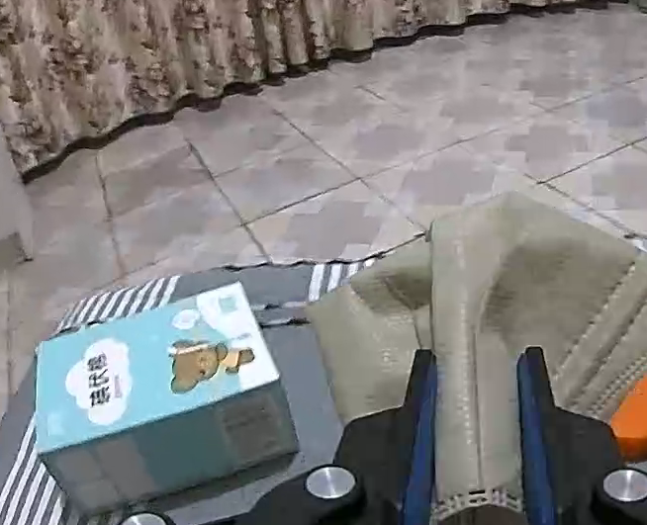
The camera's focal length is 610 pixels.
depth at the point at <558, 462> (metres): 0.08
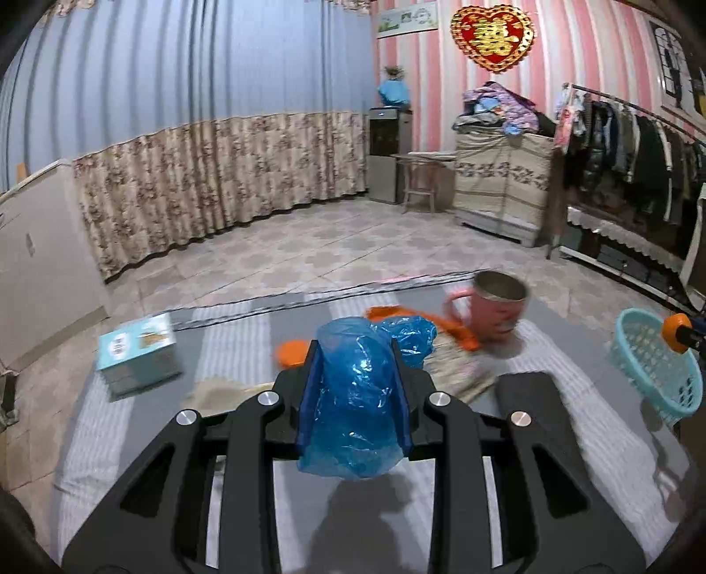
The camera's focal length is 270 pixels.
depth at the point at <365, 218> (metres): 2.33
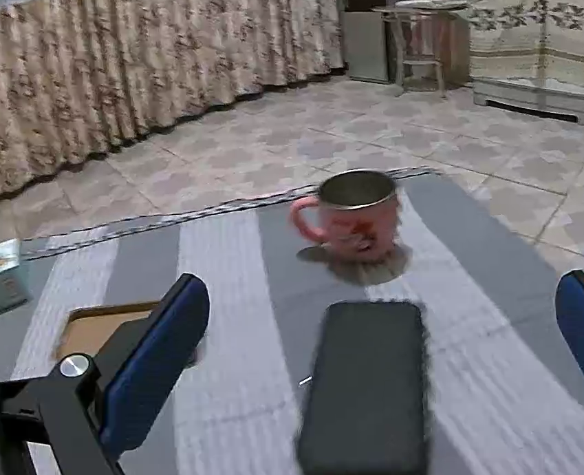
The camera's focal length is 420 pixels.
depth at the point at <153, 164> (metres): 2.07
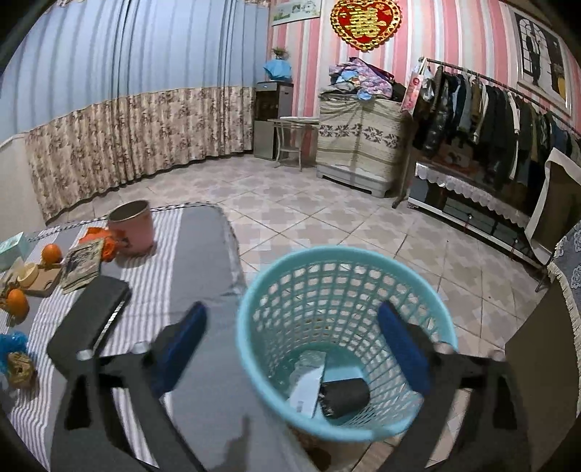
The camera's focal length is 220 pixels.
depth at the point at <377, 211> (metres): 1.65
